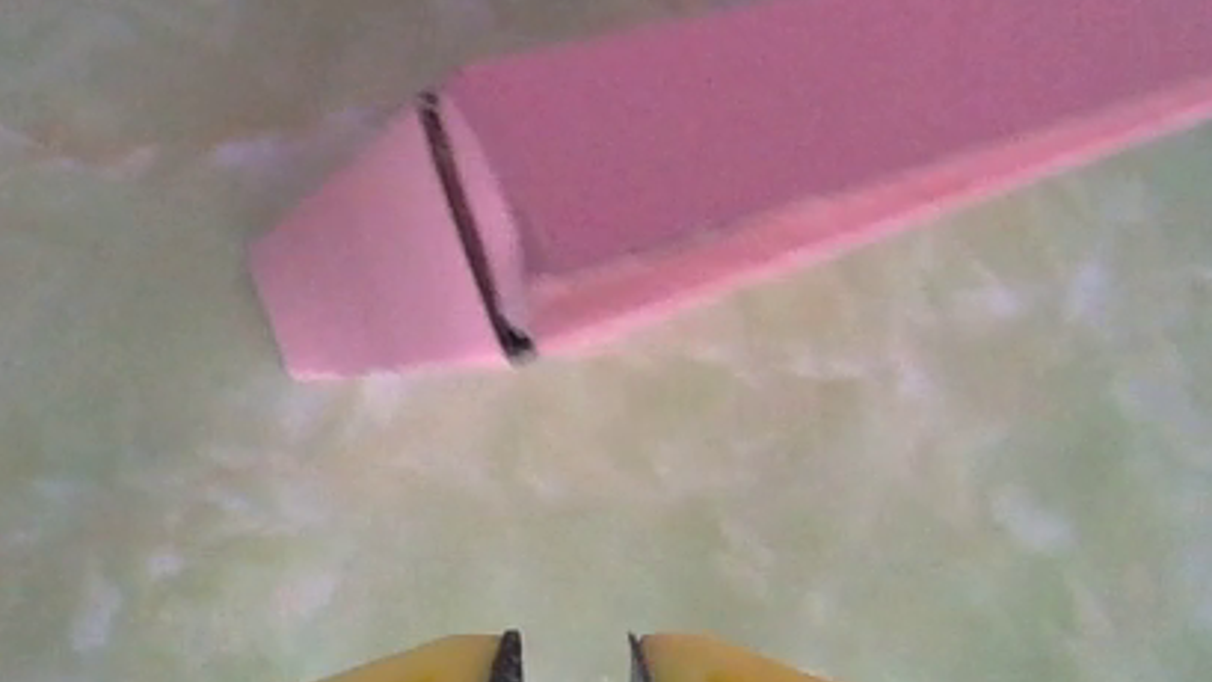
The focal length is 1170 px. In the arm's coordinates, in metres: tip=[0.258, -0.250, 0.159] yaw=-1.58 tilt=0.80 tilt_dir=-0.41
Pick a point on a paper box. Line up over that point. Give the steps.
Paper box: pixel (917, 108)
Spot straight below the gripper: (301, 548)
Offset right in the picture ≈ 0.044 m
Offset up in the picture ≈ 0.052 m
Picture right, in the arm's axes = (cos(yaw), sin(yaw)) = (cos(-1.58), sin(-1.58)) = (-0.009, -1.000)
Picture up, in the arm's axes = (-sin(yaw), cos(yaw)) = (1.000, -0.009)
Move = offset right × picture right + offset up × picture up = 0.044 × (-0.009, -1.000) + 0.052 × (1.000, -0.009) = (0.052, -0.044) m
Goal = tip + move = (0.258, -0.250) + (0.052, -0.044) = (0.310, -0.294) m
Length of the move = √(0.052² + (-0.044)²) = 0.068 m
Lined up before the move (within 0.02 m)? 0.068 ≥ 0.02, so no
